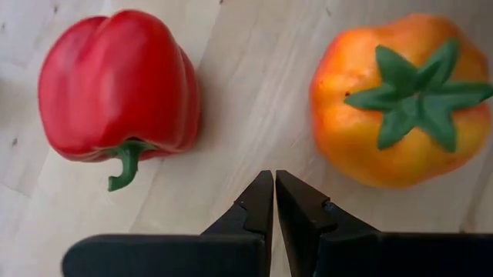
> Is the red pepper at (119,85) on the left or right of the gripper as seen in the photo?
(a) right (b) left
(b)
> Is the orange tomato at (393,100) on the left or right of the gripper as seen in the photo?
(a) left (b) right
(b)
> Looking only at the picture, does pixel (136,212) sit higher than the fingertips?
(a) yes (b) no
(b)
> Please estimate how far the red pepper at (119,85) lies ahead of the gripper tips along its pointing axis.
16 millimeters
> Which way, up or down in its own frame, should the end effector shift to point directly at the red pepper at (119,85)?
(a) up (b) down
(a)
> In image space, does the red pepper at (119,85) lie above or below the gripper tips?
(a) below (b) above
(b)
